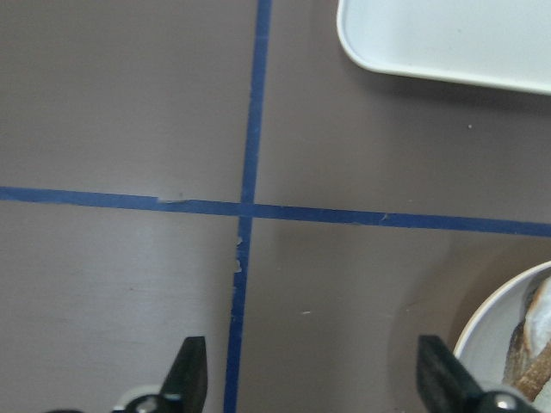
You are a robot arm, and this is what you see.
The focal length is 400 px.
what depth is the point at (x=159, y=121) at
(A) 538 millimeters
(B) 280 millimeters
B
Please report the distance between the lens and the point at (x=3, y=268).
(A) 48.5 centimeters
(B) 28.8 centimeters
B
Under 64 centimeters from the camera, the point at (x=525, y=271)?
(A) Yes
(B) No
A
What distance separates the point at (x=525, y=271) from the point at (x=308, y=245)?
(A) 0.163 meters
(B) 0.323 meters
A
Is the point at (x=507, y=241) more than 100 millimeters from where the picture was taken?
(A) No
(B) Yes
B
